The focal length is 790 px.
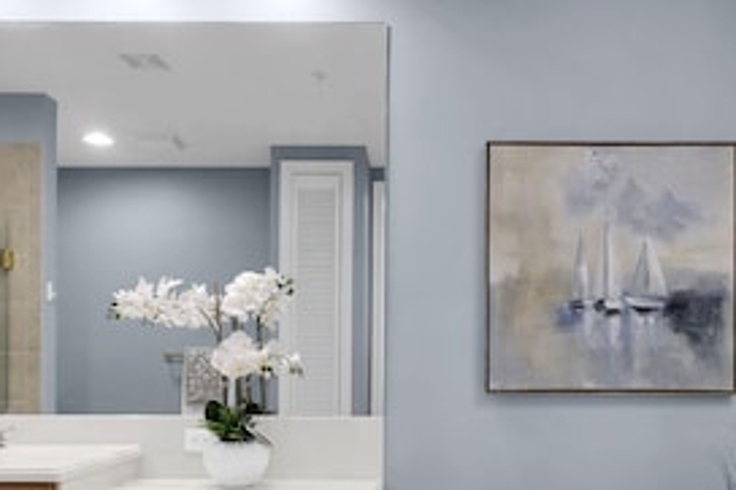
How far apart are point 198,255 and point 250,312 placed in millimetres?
263

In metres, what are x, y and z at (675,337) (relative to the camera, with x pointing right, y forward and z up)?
(0.94, 2.37, -0.29)

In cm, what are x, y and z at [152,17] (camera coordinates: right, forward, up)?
(-66, 262, 68)

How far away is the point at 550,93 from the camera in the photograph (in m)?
2.52

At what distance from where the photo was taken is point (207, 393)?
2.51m

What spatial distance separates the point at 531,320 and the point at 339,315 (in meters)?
0.60

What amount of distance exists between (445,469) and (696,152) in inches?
48.8

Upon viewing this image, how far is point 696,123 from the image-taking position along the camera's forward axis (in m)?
2.48

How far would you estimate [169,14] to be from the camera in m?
2.62

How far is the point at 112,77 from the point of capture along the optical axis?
8.71 feet

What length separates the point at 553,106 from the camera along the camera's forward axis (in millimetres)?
2513

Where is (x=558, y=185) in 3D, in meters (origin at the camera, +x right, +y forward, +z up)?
(0.59, 2.46, 0.17)

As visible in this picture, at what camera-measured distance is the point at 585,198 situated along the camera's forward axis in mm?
2449

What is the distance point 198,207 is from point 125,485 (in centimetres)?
90

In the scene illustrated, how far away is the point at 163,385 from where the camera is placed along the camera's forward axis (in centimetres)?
254

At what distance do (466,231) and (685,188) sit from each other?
2.22 feet

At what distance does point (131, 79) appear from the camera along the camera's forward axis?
2.65 m

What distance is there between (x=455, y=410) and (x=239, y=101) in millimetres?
1193
